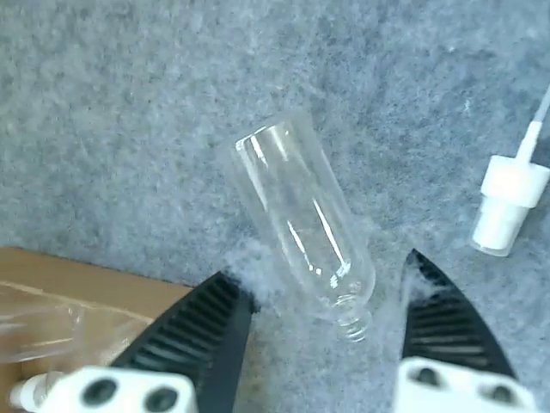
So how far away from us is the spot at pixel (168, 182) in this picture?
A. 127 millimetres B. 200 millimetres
B. 200 millimetres
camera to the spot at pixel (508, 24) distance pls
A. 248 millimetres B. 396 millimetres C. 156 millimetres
C. 156 millimetres
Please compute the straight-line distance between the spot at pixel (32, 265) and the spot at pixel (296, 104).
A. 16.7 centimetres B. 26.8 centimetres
A. 16.7 centimetres
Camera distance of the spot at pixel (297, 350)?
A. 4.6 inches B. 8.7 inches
B. 8.7 inches
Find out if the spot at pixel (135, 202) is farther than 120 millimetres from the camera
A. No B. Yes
B. Yes
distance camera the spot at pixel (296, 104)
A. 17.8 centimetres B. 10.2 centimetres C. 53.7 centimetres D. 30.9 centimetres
A. 17.8 centimetres
